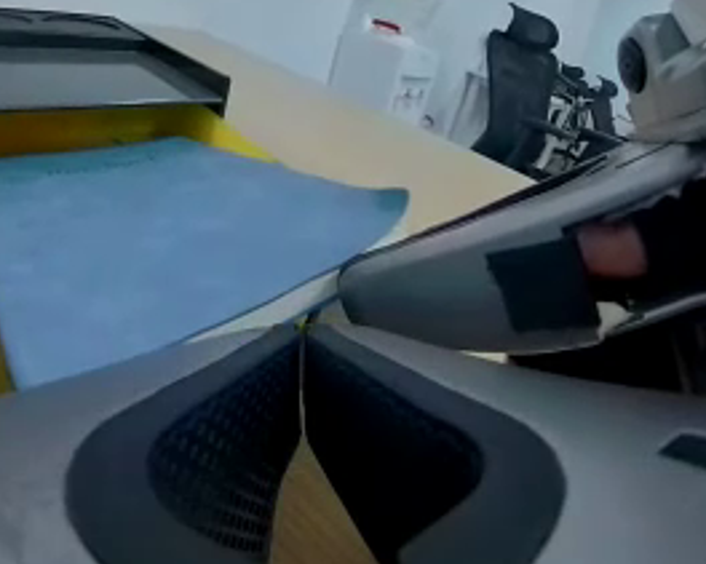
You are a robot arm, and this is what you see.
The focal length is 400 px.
The surface at (52,52) and the surface at (549,380) differ in depth, and the closer of them is the surface at (549,380).
The estimated depth of the surface at (597,14) from the camera is 3.621 meters.
Of the surface at (236,33) and the surface at (373,1), the one nearer the lens is the surface at (236,33).
A straight line from the surface at (373,1) to the surface at (549,380) would be 1.453 meters long.
